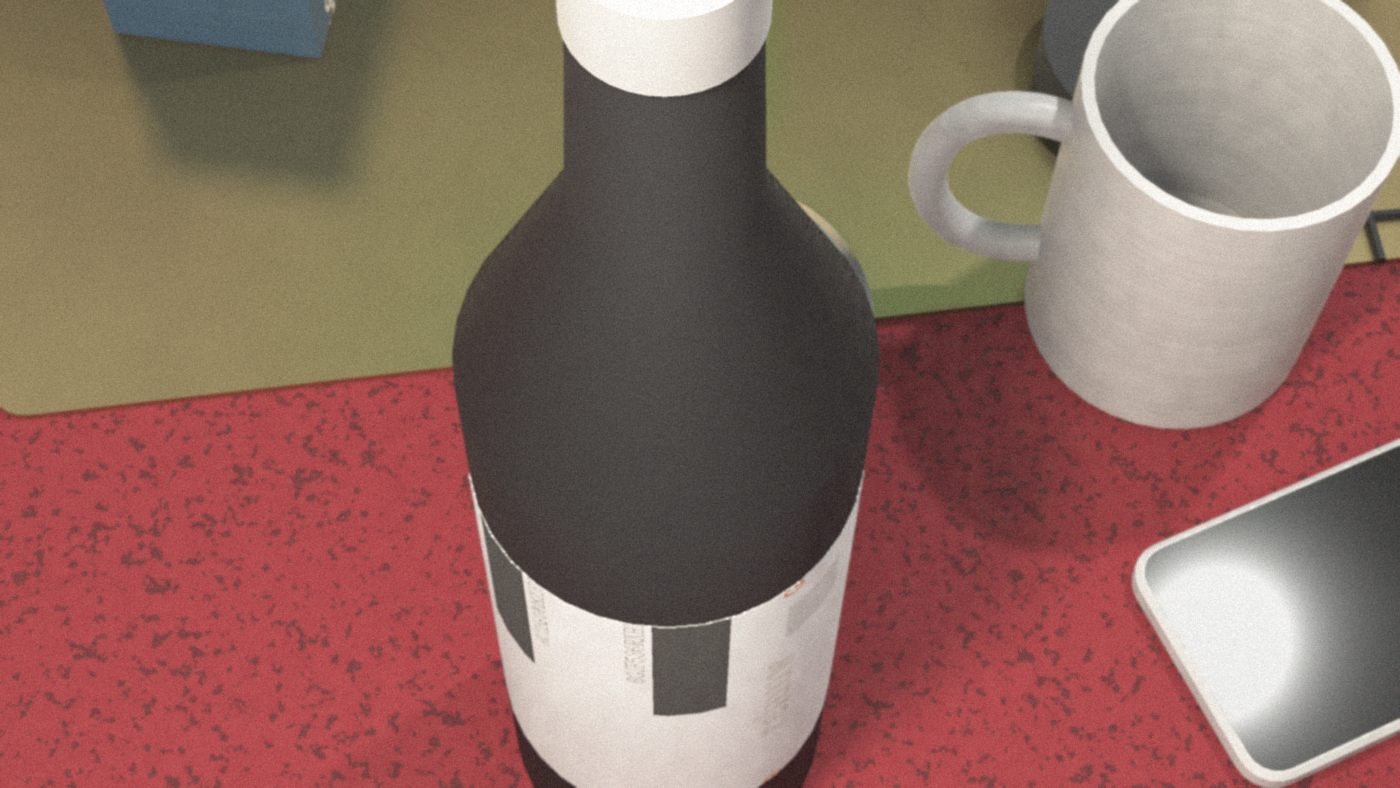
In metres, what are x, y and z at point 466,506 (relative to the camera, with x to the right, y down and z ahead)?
(-0.061, 0.029, 0.594)

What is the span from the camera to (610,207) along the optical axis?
1.110ft

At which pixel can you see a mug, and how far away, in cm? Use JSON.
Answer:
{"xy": [1213, 141], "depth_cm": 61.2}

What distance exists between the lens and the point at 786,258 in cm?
36.5

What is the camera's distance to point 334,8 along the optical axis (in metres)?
0.667

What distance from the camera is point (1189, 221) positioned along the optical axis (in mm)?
521

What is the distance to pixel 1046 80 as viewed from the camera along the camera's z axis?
0.644m

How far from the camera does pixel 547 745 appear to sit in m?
0.507

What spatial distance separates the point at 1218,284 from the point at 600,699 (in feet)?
0.612

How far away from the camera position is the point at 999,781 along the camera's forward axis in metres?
0.561

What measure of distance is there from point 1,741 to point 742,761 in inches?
7.65

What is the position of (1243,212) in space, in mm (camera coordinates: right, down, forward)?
(150, -50, 629)

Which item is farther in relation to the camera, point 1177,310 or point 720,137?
point 1177,310

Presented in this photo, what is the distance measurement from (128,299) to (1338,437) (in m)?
0.328

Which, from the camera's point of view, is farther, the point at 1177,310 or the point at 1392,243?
the point at 1392,243

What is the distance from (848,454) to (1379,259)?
11.33 inches

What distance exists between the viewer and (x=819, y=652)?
1.561 feet

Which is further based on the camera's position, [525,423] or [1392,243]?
[1392,243]
